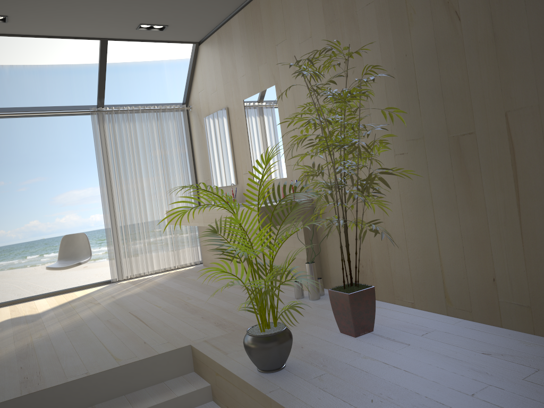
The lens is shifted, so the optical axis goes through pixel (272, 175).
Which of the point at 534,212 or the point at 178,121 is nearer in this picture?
the point at 534,212

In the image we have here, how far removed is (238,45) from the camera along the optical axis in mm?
4871

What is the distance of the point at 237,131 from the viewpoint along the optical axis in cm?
510

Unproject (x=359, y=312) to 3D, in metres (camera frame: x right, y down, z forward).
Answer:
(0.51, 0.80, 2.74)

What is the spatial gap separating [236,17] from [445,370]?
3.86m

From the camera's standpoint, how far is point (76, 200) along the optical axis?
14.9 m

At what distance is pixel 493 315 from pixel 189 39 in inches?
172

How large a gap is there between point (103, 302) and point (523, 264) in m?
3.76

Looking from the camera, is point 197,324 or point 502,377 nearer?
point 502,377

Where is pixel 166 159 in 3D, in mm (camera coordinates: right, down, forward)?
(-1346, -205, 5972)

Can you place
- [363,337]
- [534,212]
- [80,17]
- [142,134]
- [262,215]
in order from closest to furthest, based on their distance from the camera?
1. [534,212]
2. [363,337]
3. [262,215]
4. [80,17]
5. [142,134]

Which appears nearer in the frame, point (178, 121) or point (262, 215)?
point (262, 215)

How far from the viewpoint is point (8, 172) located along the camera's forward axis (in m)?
14.2

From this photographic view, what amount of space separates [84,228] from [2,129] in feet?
12.6

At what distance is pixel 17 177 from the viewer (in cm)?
1429

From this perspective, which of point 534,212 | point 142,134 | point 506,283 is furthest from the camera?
point 142,134

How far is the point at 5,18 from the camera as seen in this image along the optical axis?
4.37 meters

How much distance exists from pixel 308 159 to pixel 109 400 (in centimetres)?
231

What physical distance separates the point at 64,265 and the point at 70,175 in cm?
1098

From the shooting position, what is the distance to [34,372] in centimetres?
286

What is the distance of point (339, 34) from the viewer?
350cm

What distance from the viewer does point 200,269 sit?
584 cm

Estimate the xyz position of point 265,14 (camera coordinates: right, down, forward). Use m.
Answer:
(-0.06, -1.50, 4.36)
